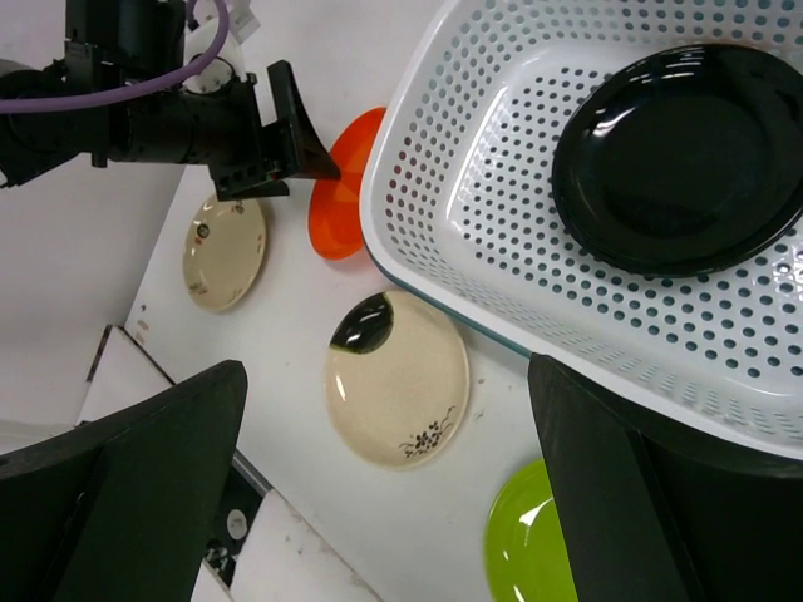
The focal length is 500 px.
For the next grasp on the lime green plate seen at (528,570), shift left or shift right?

right

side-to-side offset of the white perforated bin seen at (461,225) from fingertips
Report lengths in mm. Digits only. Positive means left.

-54

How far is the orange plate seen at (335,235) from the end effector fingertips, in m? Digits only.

0.365

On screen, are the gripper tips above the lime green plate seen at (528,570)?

yes

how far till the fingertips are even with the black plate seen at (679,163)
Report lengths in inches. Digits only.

7.4

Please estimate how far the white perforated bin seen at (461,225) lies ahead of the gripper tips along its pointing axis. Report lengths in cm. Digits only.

23.8

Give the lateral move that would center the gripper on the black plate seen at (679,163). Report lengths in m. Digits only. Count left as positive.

-0.181

